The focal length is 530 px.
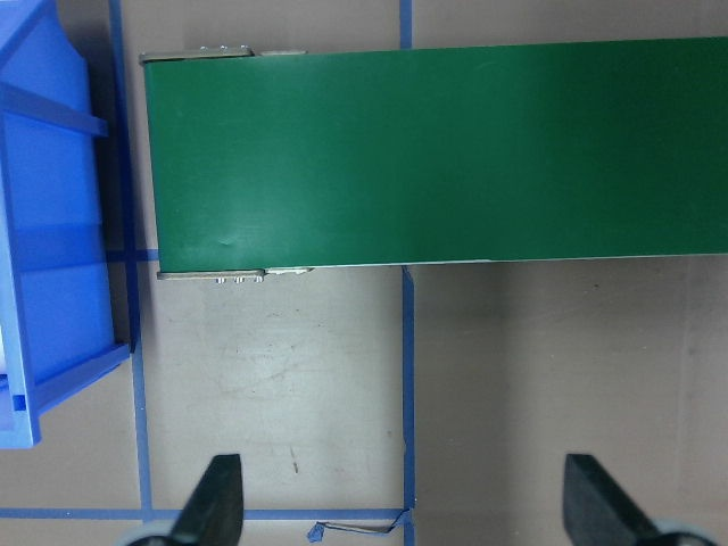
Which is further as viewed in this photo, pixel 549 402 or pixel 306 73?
pixel 549 402

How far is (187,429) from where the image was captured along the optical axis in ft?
1.544

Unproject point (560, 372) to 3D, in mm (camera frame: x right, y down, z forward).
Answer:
(168, 84, 458)

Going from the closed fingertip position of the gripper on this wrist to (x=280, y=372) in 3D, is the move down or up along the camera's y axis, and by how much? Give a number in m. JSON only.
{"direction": "down", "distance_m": 0.028}

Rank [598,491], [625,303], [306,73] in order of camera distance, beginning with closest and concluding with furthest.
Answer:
1. [598,491]
2. [306,73]
3. [625,303]

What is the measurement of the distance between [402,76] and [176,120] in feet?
0.531

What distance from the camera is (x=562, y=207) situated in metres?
0.376

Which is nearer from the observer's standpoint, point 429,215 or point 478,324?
point 429,215

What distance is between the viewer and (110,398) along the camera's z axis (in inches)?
18.46

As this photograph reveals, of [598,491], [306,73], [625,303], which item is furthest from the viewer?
[625,303]

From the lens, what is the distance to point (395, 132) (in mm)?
374

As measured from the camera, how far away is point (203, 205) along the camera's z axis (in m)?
0.380

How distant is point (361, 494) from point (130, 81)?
0.408 meters

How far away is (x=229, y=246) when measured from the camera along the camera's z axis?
0.383 m

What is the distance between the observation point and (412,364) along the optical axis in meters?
0.460

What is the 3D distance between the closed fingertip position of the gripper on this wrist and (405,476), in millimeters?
334

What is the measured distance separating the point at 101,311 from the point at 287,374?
16.3cm

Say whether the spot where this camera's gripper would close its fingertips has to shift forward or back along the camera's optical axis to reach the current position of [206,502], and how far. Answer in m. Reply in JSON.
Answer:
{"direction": "back", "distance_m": 0.042}

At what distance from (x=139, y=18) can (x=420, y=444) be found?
0.431 metres

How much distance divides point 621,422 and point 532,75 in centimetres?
30.4

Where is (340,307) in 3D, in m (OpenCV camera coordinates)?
(-0.023, 0.028, 0.455)

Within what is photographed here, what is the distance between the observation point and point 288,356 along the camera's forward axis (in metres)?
0.461

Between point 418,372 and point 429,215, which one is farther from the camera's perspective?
point 418,372

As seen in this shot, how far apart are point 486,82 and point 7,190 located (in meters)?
0.316

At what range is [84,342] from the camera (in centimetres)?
41.1

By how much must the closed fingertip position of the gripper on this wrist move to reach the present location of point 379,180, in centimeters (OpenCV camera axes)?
(-0.4, -12.5, 21.7)

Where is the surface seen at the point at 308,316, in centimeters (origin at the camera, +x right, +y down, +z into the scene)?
(-5.0, 3.6, 45.7)
